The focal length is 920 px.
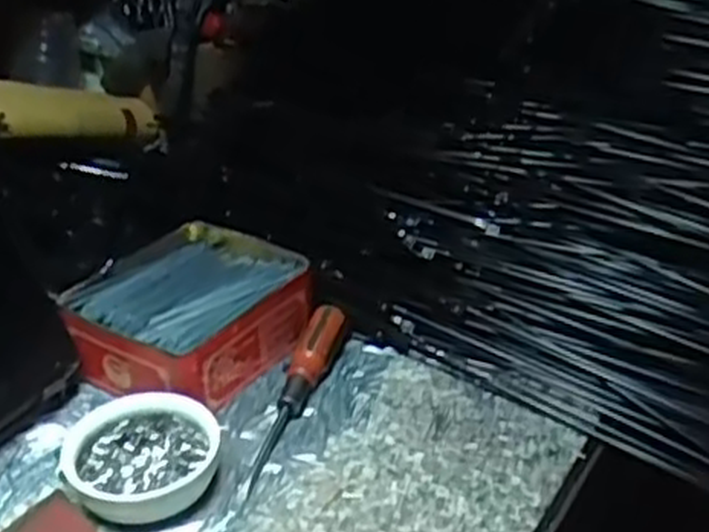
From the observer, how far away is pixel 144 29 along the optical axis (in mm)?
795

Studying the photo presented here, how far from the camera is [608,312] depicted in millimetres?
534

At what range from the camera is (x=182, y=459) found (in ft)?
1.481

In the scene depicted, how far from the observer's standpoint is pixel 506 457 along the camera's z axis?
0.471 m

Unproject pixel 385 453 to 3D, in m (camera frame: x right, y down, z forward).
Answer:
(0.016, 0.098, 0.476)

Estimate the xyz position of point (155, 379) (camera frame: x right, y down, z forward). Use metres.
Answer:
(-0.106, 0.061, 0.492)

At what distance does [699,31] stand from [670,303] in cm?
23.0

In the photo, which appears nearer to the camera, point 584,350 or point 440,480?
point 440,480

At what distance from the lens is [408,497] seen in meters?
0.449

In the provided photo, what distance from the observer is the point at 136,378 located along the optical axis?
49.9 cm

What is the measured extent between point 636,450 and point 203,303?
0.252 metres

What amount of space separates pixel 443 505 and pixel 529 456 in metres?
0.058

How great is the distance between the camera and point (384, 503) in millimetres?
445

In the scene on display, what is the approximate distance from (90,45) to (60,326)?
38.2 centimetres

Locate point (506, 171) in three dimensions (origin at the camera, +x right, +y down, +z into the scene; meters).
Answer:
(0.101, -0.062, 0.603)

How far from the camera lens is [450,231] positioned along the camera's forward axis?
59.5cm

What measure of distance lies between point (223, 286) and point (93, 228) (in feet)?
0.440

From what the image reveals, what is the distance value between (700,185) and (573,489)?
229 mm

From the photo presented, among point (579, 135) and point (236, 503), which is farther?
point (579, 135)

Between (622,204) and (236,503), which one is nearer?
(236,503)

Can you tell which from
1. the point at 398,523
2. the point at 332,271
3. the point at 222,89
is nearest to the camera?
the point at 398,523

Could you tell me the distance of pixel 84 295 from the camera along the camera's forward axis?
52.7 centimetres

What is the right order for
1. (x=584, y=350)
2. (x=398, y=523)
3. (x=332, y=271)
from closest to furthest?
(x=398, y=523) < (x=584, y=350) < (x=332, y=271)
